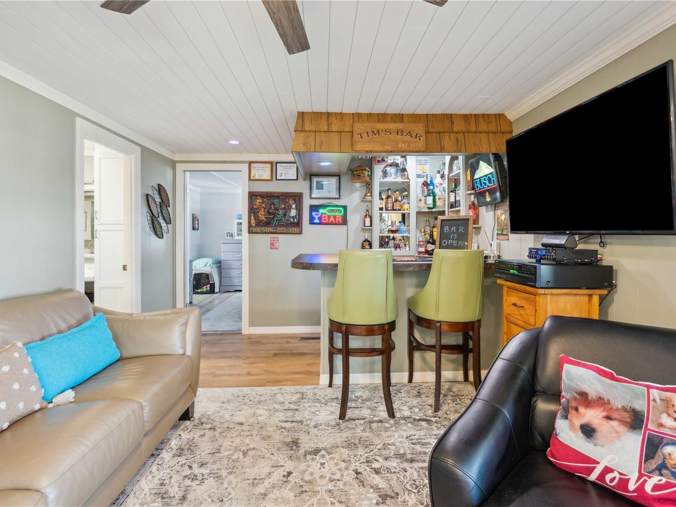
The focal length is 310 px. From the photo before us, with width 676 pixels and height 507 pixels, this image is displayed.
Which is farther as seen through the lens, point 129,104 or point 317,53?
point 129,104

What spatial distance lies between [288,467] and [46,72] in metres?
2.96

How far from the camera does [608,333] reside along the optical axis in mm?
1113

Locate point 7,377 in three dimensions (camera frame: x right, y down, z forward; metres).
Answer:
(-1.37, 0.52, 1.31)

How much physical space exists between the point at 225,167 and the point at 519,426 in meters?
4.29

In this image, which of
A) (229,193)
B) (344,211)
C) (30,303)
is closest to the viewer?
(30,303)

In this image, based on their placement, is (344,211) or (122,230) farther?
(344,211)

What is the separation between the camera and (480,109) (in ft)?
8.87

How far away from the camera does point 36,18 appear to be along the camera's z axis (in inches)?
63.0

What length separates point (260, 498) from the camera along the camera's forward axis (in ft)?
4.78

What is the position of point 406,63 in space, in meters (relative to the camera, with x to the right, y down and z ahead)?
(0.44, -1.22, 1.96)

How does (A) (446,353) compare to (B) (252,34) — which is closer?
(B) (252,34)

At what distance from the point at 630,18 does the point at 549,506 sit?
2.24 m

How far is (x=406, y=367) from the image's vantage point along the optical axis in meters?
2.66

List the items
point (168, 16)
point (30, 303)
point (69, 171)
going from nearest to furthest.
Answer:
point (168, 16), point (30, 303), point (69, 171)

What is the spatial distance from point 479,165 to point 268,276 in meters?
2.94

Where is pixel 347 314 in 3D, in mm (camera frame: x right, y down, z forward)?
(65, 416, 2083)

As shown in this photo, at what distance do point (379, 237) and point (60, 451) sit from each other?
329 cm

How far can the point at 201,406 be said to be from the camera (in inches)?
90.8

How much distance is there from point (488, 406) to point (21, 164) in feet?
10.1

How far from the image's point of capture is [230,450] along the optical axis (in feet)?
5.92

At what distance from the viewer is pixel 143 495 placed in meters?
1.49

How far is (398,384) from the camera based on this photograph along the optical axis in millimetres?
2613
